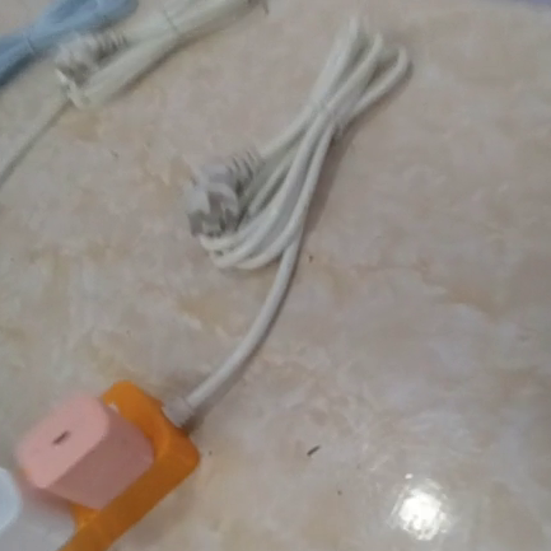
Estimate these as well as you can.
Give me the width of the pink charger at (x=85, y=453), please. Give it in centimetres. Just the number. 4.3
